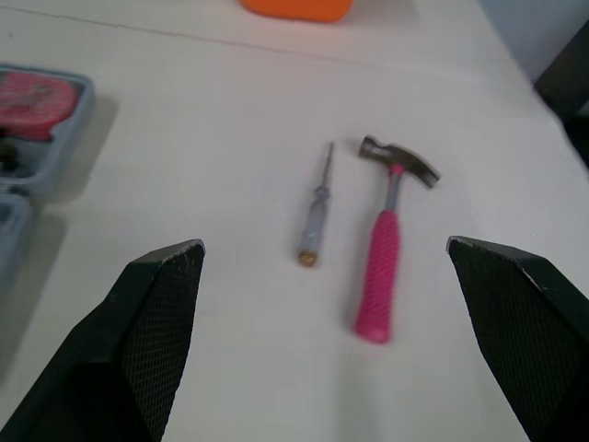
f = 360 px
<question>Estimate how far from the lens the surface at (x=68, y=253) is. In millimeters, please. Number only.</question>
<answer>224</answer>
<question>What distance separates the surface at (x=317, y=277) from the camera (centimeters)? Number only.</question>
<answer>25.2</answer>
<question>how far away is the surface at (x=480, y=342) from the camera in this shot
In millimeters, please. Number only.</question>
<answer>86</answer>
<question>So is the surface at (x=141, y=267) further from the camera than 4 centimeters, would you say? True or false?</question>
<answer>True</answer>
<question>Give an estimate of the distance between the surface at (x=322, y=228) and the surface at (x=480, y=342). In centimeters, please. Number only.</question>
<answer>18.9</answer>
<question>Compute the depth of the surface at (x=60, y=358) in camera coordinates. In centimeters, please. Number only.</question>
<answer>5.6</answer>
